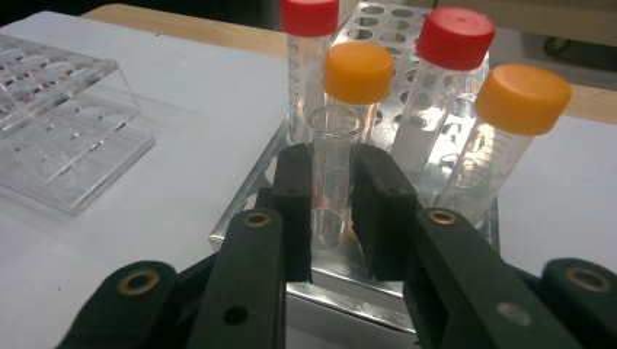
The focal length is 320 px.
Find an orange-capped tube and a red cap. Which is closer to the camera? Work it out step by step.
Orange-capped tube: pixel (523, 95), depth ≈ 8.0 cm
Red cap: pixel (309, 16), depth ≈ 10.7 cm
Comparison: 8.0 < 10.7
Answer: orange-capped tube
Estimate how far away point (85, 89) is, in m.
0.19
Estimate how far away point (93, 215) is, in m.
0.21
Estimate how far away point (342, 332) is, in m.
0.14
